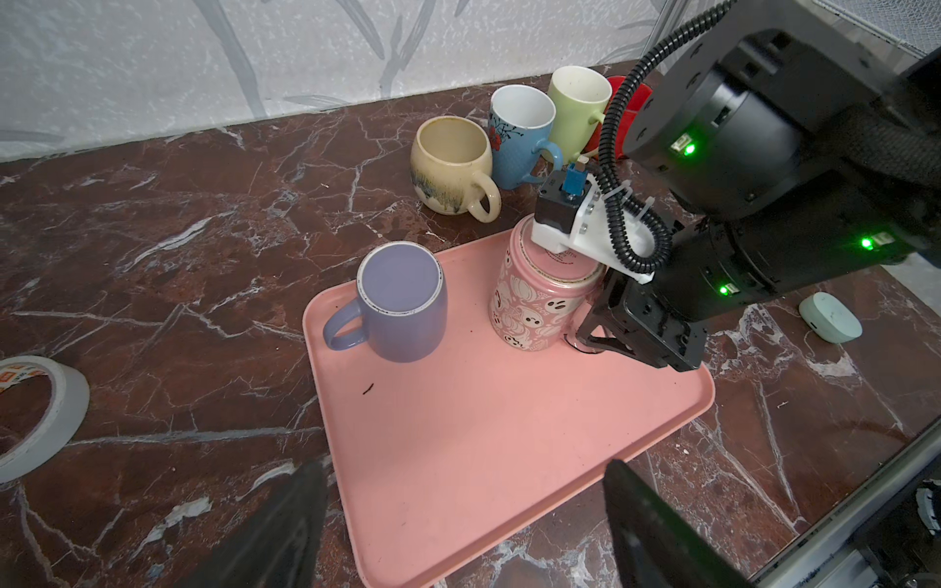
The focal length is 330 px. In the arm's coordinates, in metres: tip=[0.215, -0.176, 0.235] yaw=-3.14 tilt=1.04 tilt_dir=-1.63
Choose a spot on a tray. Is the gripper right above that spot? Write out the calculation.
Tray: pixel (468, 437)
Where the gripper would land: (436, 507)
Gap right in the image ≈ 0.028 m
Gap up in the image ≈ 0.053 m
Image right, in the arm's axes = (cos(yaw), sin(yaw)) = (cos(-3.14), sin(-3.14)) = (-1.000, -0.002)
Image up, in the arm's axes = (-sin(yaw), cos(yaw)) = (0.002, -1.000)
Move = gap right × image right + gap up × image up = 0.028 × (-1.000, -0.002) + 0.053 × (0.002, -1.000) = (-0.028, -0.053) m
Goal = tip + move = (0.215, -0.176) + (-0.028, -0.053) = (0.187, -0.229) m
Length of the move = √((-0.028)² + (-0.053)²) = 0.060 m
Lined up (within 0.02 m)? 0.060 ≥ 0.02, so no
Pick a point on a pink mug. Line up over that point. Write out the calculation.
Pink mug: pixel (544, 284)
Where the gripper would land: (436, 507)
Gap right in the image ≈ 0.076 m
Gap up in the image ≈ 0.141 m
Image right, in the arm's axes = (cos(yaw), sin(yaw)) = (cos(-3.14), sin(-3.14)) = (-1.000, -0.002)
Image up, in the arm's axes = (-sin(yaw), cos(yaw)) = (0.002, -1.000)
Move = gap right × image right + gap up × image up = 0.076 × (-1.000, -0.002) + 0.141 × (0.002, -1.000) = (-0.076, -0.141) m
Goal = tip + move = (0.215, -0.176) + (-0.076, -0.141) = (0.139, -0.317) m
Length of the move = √((-0.076)² + (-0.141)²) = 0.160 m
Lined up before moving (within 0.02 m)? 0.160 ≥ 0.02, so no
